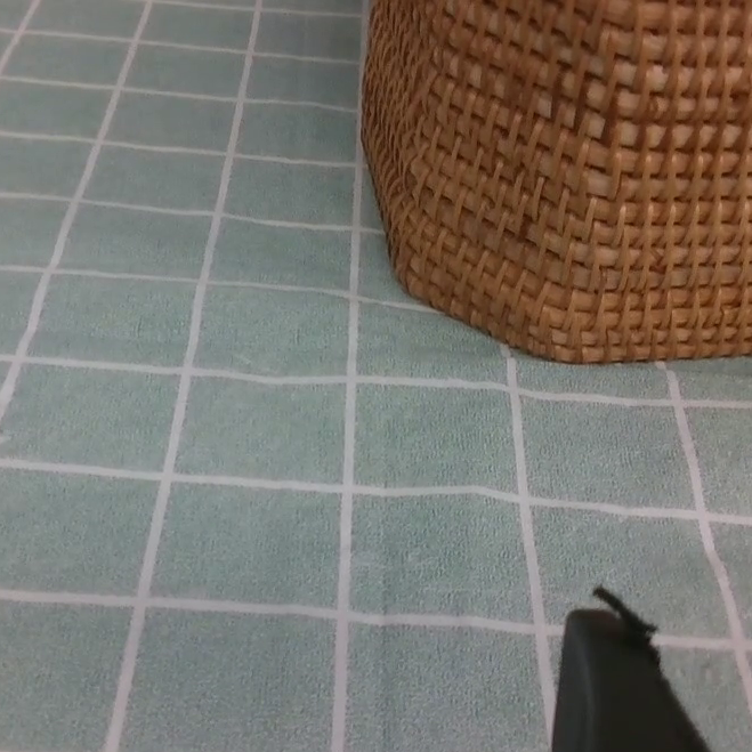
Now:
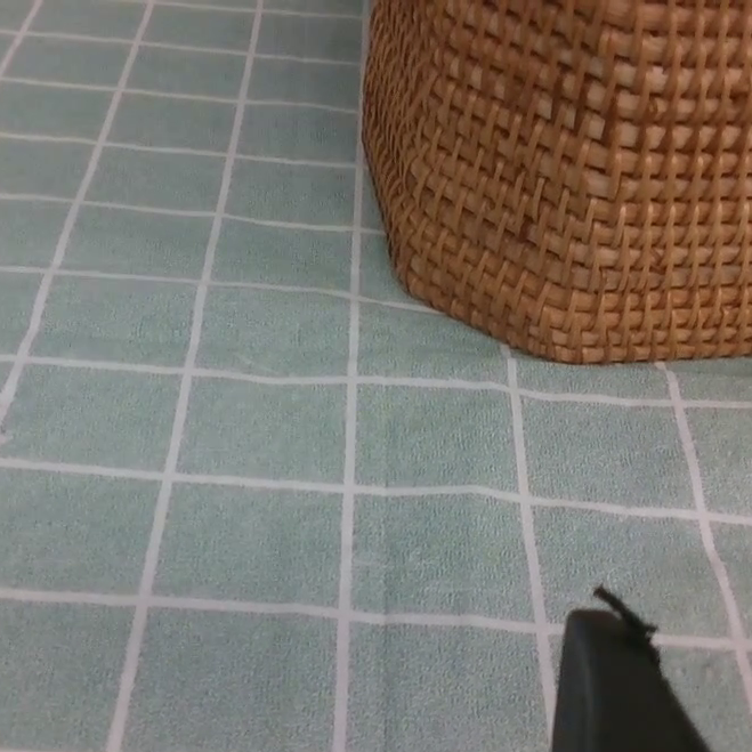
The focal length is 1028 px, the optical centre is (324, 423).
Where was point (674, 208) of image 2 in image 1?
[675, 207]
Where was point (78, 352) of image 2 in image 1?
[76, 351]
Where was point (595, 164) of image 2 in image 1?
[595, 164]
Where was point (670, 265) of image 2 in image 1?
[670, 264]
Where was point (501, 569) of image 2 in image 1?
[500, 570]
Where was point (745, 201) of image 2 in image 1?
[746, 200]
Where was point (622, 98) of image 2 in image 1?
[622, 97]
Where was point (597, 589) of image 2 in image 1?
[596, 589]
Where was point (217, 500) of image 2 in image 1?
[215, 500]
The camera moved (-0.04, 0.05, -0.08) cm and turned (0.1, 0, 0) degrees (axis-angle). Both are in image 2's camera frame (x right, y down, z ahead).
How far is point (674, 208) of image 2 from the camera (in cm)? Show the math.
Match in image 1: (675, 207)
Lens distortion: small
Corrected for the turn = (675, 207) rotated by (-0.1, 0, 0) degrees = (675, 209)
Shift in x = 675 - 674 = 1 px, too small to triangulate
Estimated depth: about 27.6 cm
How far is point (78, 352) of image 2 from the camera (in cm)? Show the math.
Match in image 1: (76, 351)
Lens distortion: small
Corrected for the turn = (76, 351) rotated by (-0.1, 0, 0) degrees = (76, 353)
Shift in x = 76 - 78 = -2 px, too small to triangulate
Estimated depth: about 30.1 cm
